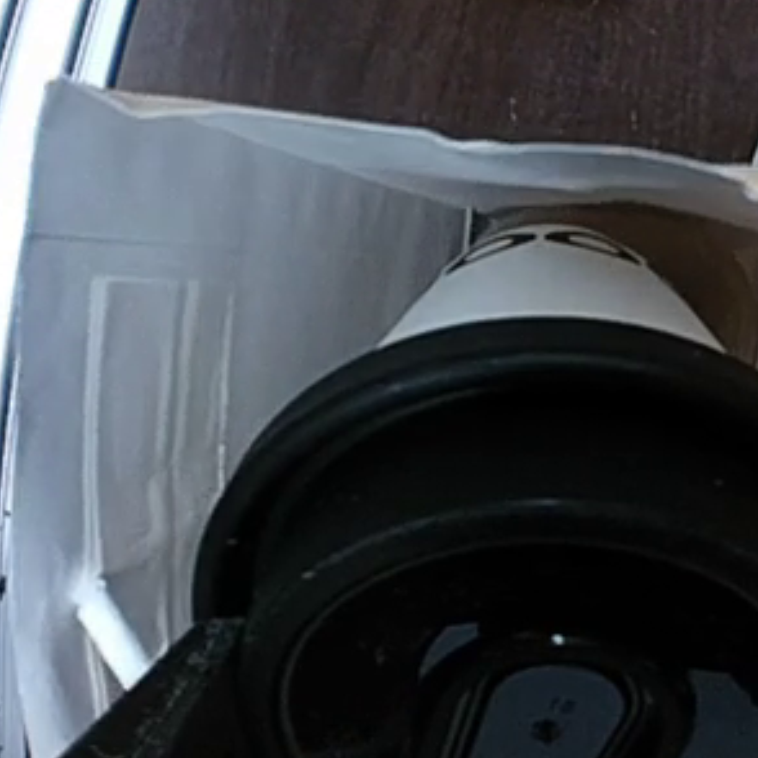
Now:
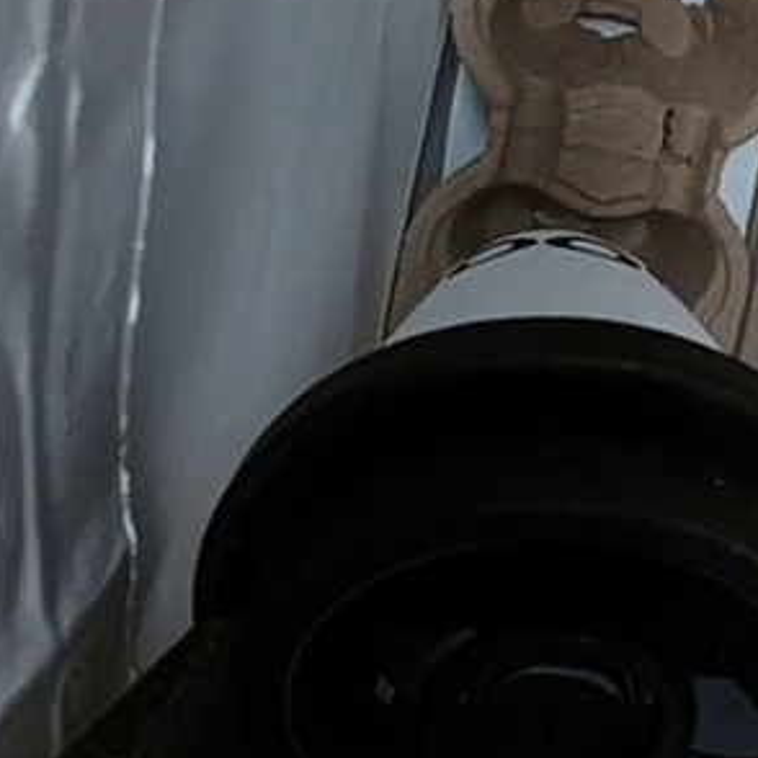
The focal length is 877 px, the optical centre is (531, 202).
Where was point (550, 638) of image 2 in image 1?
moved
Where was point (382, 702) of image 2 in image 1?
moved
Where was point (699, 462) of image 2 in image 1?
on the gripper
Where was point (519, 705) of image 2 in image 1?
moved
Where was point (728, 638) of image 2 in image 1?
on the gripper
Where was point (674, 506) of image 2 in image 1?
on the gripper
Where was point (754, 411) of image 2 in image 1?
on the gripper
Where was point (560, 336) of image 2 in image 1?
on the gripper
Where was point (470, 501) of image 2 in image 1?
on the gripper
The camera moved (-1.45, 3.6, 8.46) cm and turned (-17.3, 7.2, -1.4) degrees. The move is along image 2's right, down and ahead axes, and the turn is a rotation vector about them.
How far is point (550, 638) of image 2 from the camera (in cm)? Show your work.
Same point in image 1: it moved, so can't triangulate
Depth ≈ 7.8 cm
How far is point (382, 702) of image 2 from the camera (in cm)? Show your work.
Same point in image 1: it moved, so can't triangulate
Depth ≈ 8.1 cm
